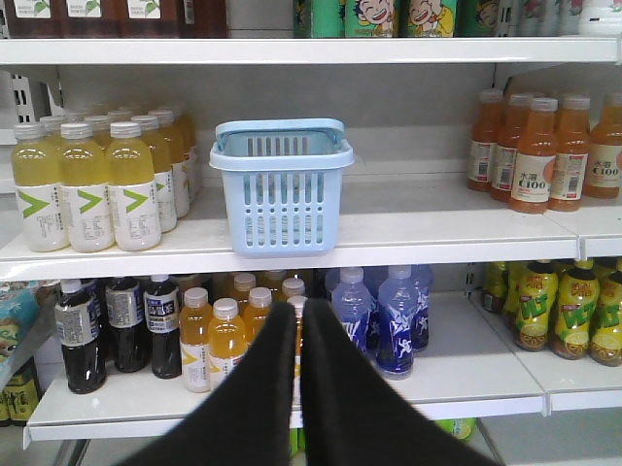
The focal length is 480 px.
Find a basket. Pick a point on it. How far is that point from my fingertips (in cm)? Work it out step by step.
Where the fingertips would meet: at (299, 333), depth ≈ 12.0 cm
Basket: at (282, 165), depth ≈ 62.2 cm
Ahead = object depth - fingertip depth = 62.2 - 12.0 = 50.2 cm
Right of the fingertips ≈ -2.2 cm
Down from the fingertips ≈ -9.4 cm
Straight-line distance = √(ahead² + right² + down²) = √(50.2² + (-2.2)² + (-9.4)²) = 51.1 cm
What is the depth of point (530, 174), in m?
0.828
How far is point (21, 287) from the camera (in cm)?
100.4
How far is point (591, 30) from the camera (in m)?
0.733
